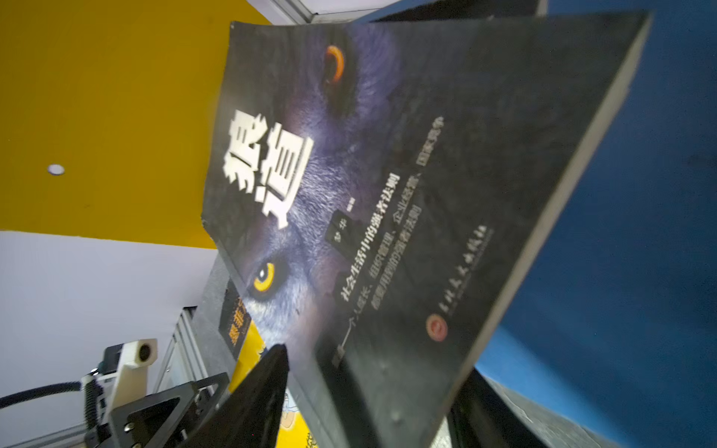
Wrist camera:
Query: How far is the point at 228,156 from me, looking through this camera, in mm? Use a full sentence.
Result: The point at 228,156 appears at a camera distance of 183 mm.
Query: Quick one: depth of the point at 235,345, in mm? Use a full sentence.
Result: From the viewpoint of this photo, the point at 235,345 is 418 mm away.
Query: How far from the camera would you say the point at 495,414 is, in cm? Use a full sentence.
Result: Measured from the camera, the point at 495,414 is 6.2 cm away.
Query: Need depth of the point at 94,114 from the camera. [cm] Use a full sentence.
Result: The distance between the lens and the point at 94,114 is 15.6 cm.
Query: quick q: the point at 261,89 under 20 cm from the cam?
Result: yes
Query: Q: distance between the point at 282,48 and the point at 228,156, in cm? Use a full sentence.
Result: In the real scene, the point at 282,48 and the point at 228,156 are separated by 8.3 cm, point to point.
